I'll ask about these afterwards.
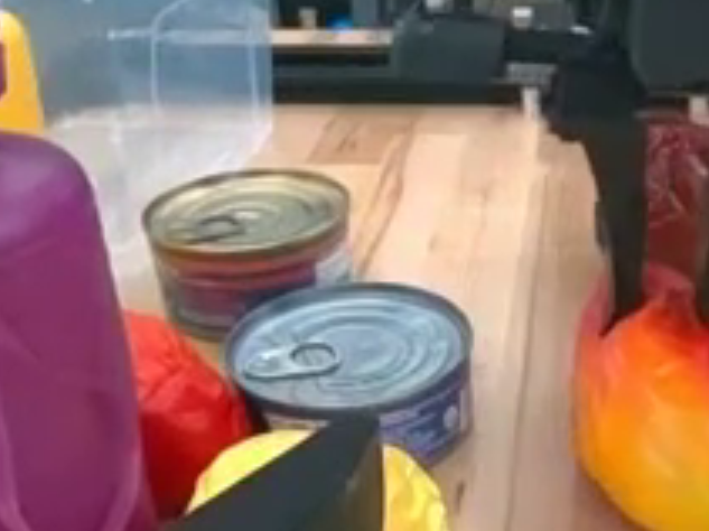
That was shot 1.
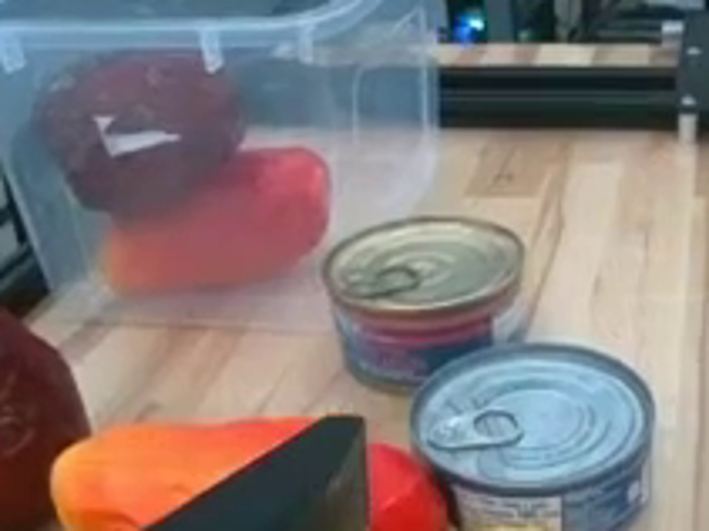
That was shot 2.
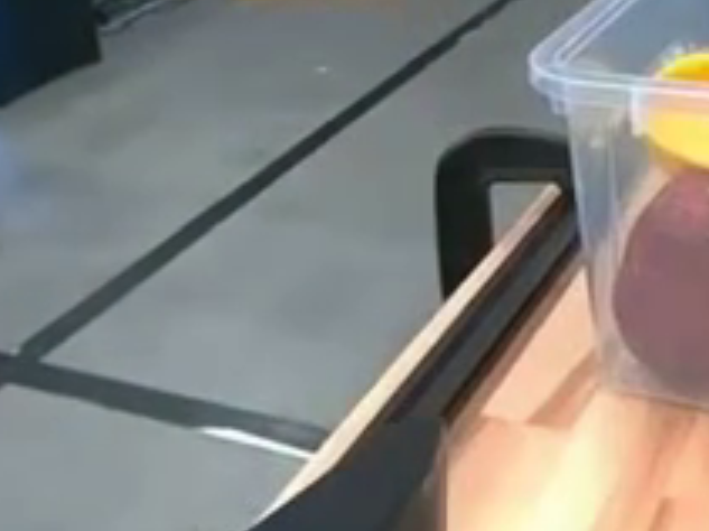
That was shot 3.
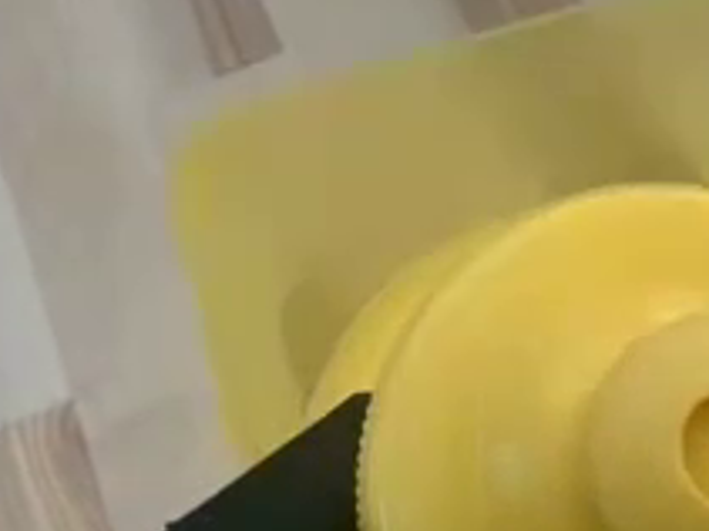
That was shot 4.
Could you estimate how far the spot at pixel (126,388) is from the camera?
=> 29.2 centimetres
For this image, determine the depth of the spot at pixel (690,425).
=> 6.6 centimetres
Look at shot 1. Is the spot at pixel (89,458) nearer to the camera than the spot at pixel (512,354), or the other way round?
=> the spot at pixel (89,458)
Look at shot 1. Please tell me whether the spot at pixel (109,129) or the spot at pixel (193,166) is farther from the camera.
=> the spot at pixel (193,166)
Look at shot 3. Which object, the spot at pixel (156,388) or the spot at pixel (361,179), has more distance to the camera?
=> the spot at pixel (361,179)
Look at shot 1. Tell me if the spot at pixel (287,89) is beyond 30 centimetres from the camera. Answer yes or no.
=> yes
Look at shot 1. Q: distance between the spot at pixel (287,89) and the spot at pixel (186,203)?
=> 27.2 centimetres
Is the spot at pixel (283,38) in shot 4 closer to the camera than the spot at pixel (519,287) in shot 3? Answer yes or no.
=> yes
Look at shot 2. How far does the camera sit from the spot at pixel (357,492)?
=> 9.8 centimetres
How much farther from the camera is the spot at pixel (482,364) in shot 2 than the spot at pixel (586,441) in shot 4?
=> 34.3 centimetres
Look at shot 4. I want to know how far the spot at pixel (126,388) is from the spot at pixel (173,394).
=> 1.2 centimetres
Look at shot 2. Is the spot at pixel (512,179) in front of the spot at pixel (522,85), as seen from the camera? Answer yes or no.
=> yes
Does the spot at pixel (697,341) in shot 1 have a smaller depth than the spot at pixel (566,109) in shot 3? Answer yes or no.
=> yes
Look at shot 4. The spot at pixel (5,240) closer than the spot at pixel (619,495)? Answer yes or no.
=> no
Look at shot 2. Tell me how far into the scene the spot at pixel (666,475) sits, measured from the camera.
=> 38.4 centimetres
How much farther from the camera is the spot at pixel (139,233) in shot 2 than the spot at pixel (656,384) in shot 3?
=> 7.0 centimetres
